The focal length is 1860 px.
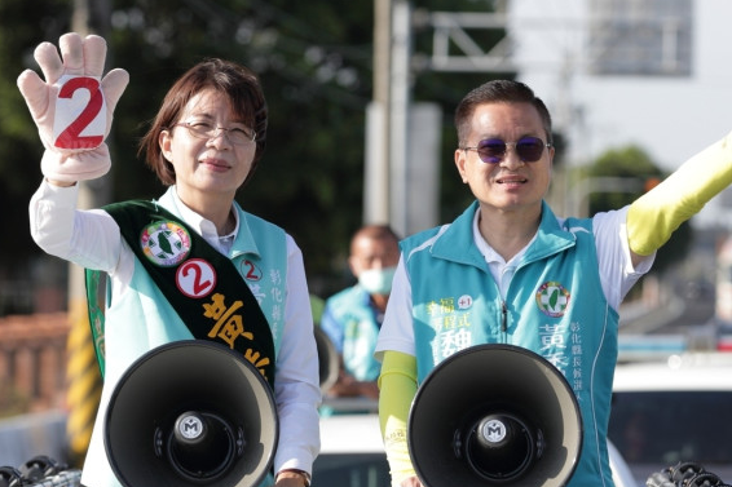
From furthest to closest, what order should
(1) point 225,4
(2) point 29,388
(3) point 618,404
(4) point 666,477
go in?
(1) point 225,4, (2) point 29,388, (3) point 618,404, (4) point 666,477

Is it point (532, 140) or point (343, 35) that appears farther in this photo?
point (343, 35)

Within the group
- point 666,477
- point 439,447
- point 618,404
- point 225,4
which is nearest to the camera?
point 439,447

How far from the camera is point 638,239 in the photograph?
13.3 feet

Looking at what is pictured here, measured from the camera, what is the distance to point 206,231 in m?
4.06

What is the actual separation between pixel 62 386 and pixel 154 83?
10047mm

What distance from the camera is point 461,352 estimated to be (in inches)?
139

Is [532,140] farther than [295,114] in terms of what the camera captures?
No

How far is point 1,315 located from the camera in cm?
3418

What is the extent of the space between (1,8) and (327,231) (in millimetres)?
7944

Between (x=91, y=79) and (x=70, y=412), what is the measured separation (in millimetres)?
12812

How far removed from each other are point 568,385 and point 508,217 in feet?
2.31

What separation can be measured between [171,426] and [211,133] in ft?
2.44

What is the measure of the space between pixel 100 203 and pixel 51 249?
11.1 m

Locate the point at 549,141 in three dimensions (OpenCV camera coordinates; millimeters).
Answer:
(412, -230, 4183)

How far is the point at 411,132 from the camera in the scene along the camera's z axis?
2622 centimetres

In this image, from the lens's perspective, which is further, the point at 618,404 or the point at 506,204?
the point at 618,404

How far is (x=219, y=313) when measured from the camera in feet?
13.0

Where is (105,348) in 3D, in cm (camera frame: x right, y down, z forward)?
(-57, 23, 407)

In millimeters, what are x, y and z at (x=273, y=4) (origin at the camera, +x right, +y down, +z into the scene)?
(-1697, -4391, 34150)

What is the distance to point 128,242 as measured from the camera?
13.0ft

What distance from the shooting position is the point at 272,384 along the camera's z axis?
4055mm

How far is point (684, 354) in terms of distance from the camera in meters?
11.1
